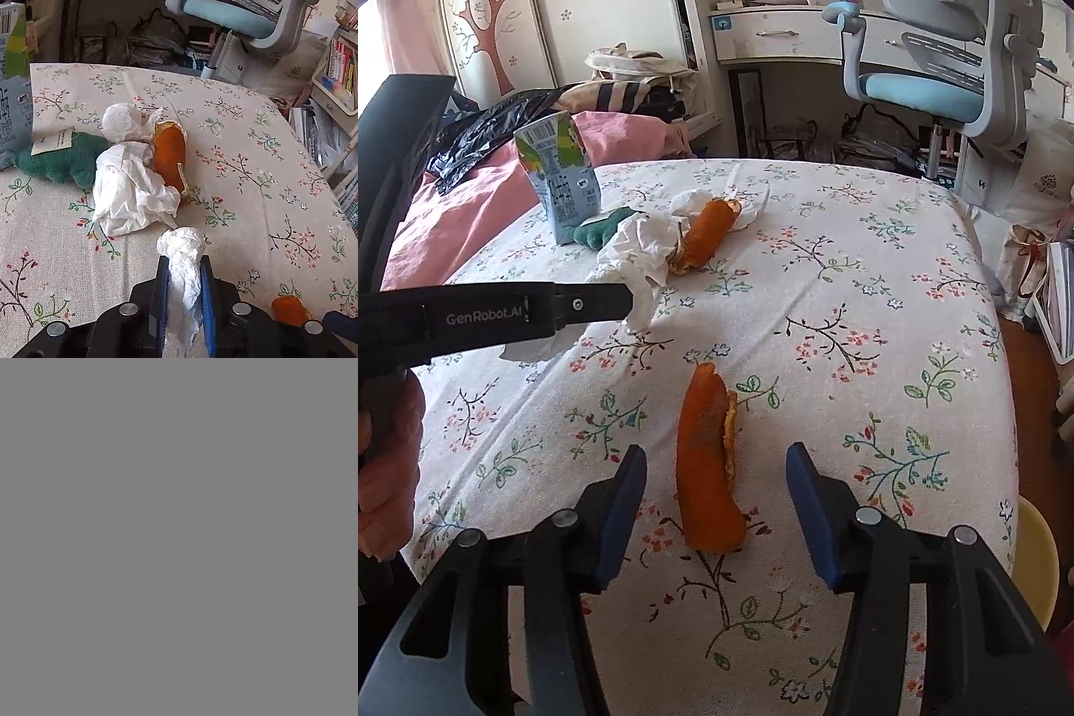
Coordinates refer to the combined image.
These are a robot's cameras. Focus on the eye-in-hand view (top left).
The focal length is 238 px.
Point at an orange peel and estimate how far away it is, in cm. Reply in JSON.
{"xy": [169, 154], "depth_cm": 18.4}
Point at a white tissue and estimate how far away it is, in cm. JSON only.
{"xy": [184, 281], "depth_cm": 10.1}
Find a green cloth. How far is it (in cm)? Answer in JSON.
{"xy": [63, 162], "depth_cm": 14.4}
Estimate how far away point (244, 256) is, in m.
0.164
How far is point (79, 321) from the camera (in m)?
0.109
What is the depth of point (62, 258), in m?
0.128
